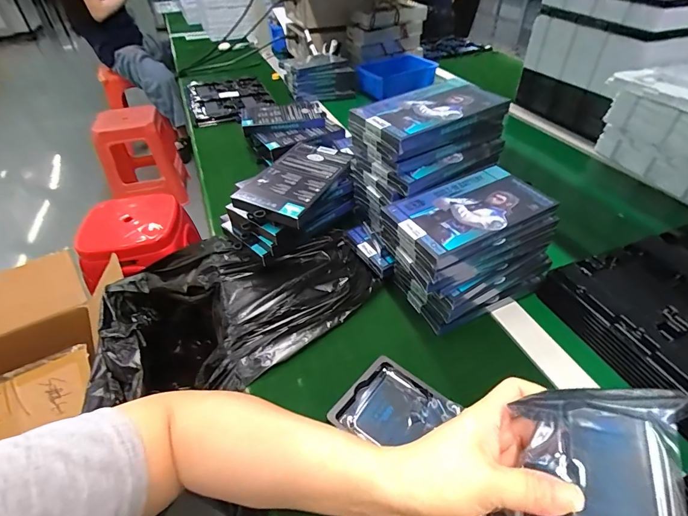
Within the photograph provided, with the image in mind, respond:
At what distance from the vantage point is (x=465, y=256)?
0.365 meters

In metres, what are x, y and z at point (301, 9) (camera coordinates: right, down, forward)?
(-0.126, -0.731, 1.098)

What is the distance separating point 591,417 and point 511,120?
880mm

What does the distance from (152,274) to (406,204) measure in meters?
0.577

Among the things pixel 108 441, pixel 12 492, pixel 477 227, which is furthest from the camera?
pixel 477 227

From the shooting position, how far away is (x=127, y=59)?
6.918ft

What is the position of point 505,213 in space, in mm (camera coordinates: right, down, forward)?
(168, -47, 388)

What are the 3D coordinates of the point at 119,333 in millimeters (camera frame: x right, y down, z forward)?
(-458, 155, 763)

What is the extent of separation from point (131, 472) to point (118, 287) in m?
0.603

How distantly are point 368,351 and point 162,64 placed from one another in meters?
2.441

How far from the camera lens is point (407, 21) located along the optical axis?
1036 mm

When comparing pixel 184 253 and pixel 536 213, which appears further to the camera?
pixel 184 253

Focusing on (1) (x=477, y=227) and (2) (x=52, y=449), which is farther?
(1) (x=477, y=227)

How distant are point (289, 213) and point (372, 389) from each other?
8.54 inches

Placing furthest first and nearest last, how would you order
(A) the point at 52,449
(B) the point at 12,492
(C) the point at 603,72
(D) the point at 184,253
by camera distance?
(C) the point at 603,72 → (D) the point at 184,253 → (A) the point at 52,449 → (B) the point at 12,492

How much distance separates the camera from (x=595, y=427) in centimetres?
23.1

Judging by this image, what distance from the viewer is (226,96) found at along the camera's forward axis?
102.9cm

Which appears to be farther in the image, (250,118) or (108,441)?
(250,118)

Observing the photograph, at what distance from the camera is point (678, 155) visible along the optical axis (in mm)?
624

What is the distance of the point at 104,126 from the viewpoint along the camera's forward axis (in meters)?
1.836

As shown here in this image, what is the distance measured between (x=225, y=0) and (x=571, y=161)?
151.2 centimetres

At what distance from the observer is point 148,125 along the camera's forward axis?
1801 mm

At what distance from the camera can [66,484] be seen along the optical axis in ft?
0.770
